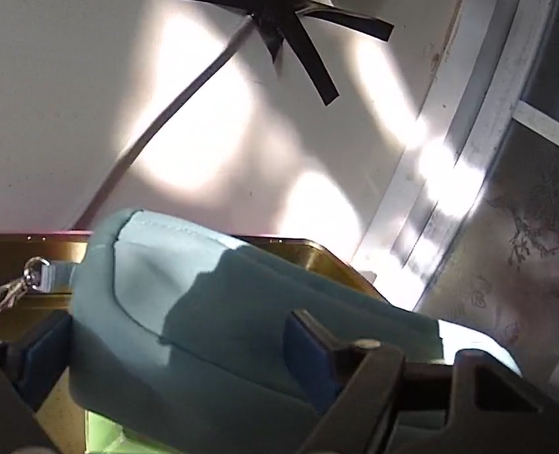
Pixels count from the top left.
whether the surface at 415,177 is farther from the viewer than the surface at 145,25
Yes or no?
yes
Please tell me the depth of the surface at 445,273 as seen from the camera. Give it in mm. Number only.
599
How far do you reckon the surface at 445,273 is from the surface at 432,191, in mm? Number only.
105
Give the depth of the surface at 108,42 relative to the camera. Give it in mm. Number only.
299
Measure the surface at 379,95 to the surface at 415,177, straight line. Give it in mm. Number only.
120
